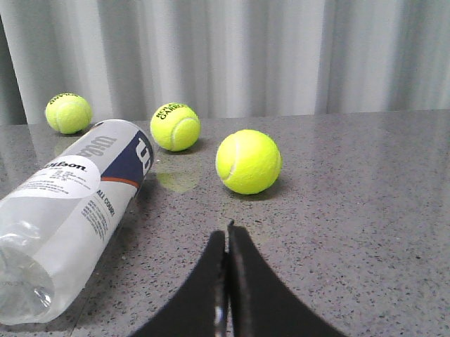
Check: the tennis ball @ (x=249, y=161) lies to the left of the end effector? no
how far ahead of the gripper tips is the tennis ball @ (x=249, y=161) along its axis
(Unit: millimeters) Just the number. 199
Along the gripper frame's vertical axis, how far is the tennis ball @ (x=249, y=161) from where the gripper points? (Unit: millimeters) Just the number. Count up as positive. -41
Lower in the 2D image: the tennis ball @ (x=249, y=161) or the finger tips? the finger tips
